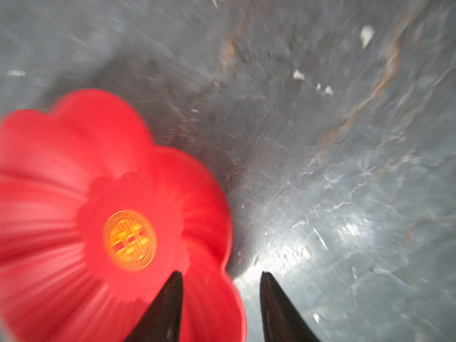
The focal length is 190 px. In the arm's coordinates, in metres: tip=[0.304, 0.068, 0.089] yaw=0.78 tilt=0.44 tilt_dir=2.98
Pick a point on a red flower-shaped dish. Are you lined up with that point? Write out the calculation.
Red flower-shaped dish: at (48, 192)
Spot straight below the gripper: (244, 221)
Offset right in the image: about -0.192 m
Offset up in the image: about 0.018 m
Image right, in the arm's axes = (cos(yaw), sin(yaw)) = (cos(0.78), sin(0.78)) = (0.711, 0.703)
Image up, in the arm's axes = (-sin(yaw), cos(yaw)) = (-0.703, 0.711)
Move = offset right * image right + offset up * image up = -0.192 * (0.711, 0.703) + 0.018 * (-0.703, 0.711) = (-0.149, -0.122) m
Goal = tip + move = (0.304, 0.068) + (-0.149, -0.122) = (0.155, -0.054) m
Distance to move = sqrt((-0.149)^2 + (-0.122)^2) = 0.193 m
Lined up (within 0.02 m)? 0.193 >= 0.02, so no
